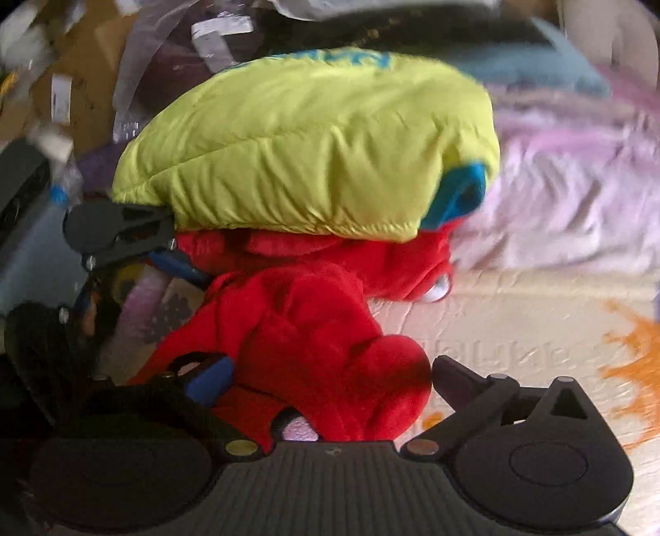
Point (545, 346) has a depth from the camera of 0.166 m.
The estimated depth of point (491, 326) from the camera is 0.184 m.
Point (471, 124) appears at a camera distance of 0.120 m.
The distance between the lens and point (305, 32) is 0.423 m.
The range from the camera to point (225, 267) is 0.206 m.
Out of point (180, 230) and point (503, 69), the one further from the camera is point (503, 69).
